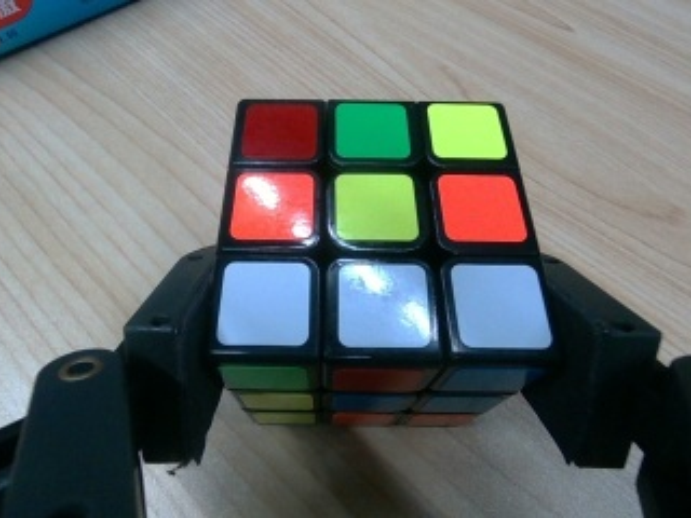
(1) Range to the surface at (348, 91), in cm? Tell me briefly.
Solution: It's roughly 17.9 centimetres from the lens.
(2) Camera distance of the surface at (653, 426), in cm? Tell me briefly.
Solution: Its depth is about 6.5 centimetres.
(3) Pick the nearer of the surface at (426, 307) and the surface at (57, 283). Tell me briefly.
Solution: Going with the surface at (426, 307).
